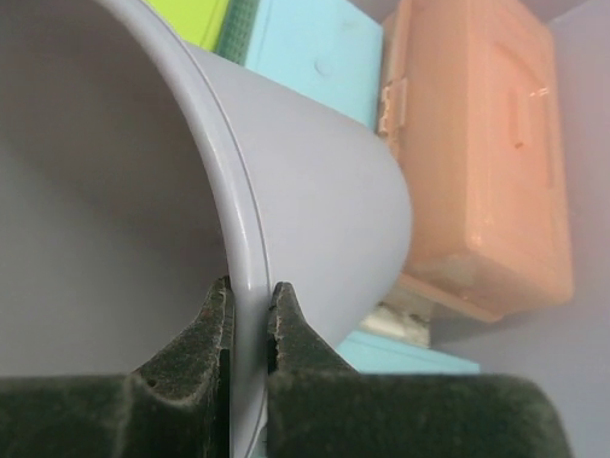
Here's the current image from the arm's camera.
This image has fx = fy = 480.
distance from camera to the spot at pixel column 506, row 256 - 49 centimeters.
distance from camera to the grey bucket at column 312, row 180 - 16 centimeters.
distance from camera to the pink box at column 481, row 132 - 52 centimeters.
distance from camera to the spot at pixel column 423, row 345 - 69 centimeters.
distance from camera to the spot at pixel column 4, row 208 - 21 centimeters.
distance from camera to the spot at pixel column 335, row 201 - 17 centimeters.
